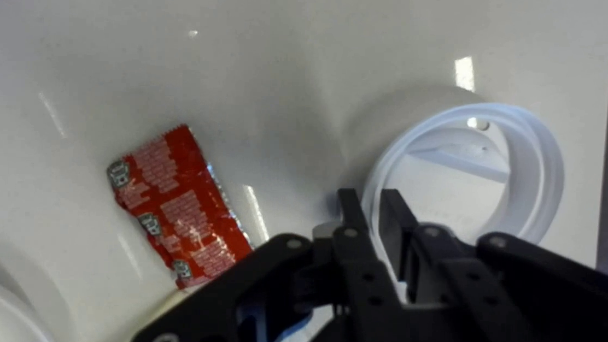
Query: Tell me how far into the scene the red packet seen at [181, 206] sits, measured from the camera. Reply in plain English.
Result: Close to 5.9 inches.
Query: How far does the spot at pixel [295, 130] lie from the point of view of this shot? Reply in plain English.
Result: The depth is 6.3 inches.
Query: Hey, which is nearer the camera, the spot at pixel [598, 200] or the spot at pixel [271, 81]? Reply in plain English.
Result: The spot at pixel [271, 81] is closest.
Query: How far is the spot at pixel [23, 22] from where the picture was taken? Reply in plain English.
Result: The camera is 5.0 inches from the spot at pixel [23, 22].
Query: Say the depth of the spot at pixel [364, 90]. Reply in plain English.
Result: Its depth is about 6.2 inches.
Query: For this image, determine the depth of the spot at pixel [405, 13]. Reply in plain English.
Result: About 5.9 inches.
